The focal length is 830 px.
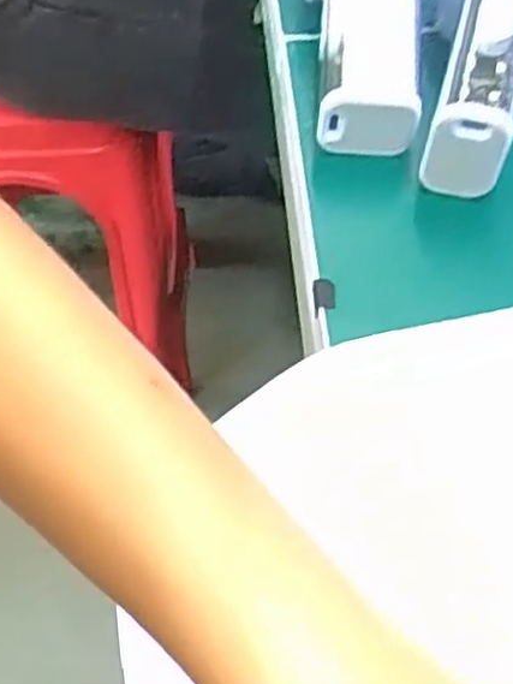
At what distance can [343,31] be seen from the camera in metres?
0.380

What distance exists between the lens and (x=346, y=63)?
0.364m

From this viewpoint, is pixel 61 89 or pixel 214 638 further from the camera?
pixel 61 89

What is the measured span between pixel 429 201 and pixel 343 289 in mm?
51

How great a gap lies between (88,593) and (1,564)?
132 millimetres

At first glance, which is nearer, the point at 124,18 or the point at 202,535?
the point at 202,535

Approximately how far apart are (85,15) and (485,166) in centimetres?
51.6

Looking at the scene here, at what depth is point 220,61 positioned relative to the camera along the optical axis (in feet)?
2.368

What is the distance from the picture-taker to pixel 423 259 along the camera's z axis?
0.372m

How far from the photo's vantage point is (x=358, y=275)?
1.247 feet

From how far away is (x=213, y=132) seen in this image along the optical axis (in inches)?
35.43

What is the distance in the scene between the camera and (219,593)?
0.160 meters

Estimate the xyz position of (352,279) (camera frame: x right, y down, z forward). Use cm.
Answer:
(4.2, -2.6, 38.2)

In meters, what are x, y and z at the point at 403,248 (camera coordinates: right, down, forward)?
(0.061, -0.038, 0.371)

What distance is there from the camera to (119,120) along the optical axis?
2.738 feet

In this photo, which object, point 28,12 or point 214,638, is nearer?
point 214,638

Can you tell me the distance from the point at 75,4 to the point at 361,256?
19.53 inches

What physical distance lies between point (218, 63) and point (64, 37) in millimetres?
136

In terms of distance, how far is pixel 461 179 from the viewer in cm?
34.6

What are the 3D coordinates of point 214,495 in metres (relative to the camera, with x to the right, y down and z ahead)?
(-0.009, 0.033, 0.174)
